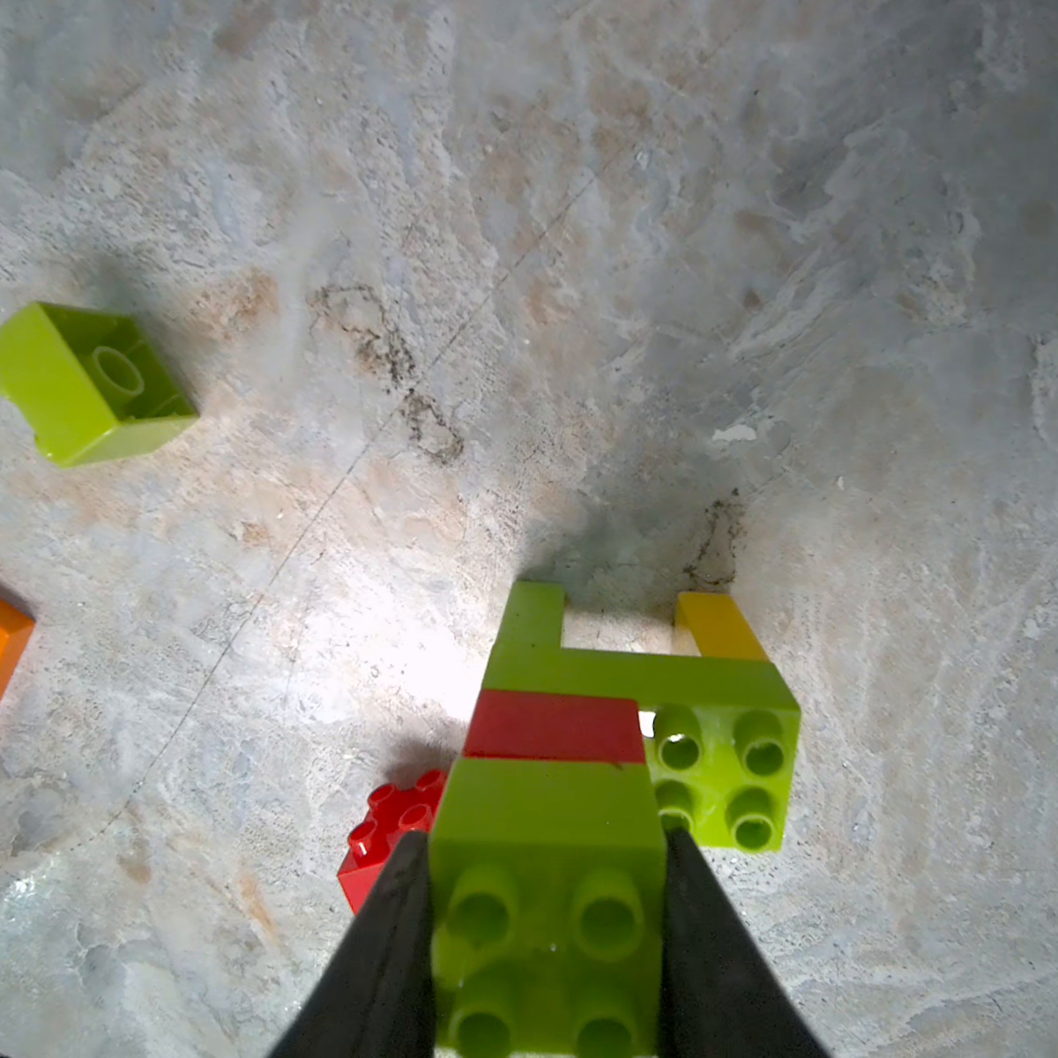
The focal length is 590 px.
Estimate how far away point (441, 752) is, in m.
0.189
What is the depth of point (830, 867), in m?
0.195
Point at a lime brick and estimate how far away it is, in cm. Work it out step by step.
Location: (75, 365)
Edges: (27, 421), (146, 339)
Size in pixels = √((146 − 27)² + (421 − 339)²) = 145 px
True size ≈ 3.6 cm
Depth = focal length × true size ÷ size in pixels = 590 × 3.6 ÷ 145 = 14.6 cm
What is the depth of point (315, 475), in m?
0.172
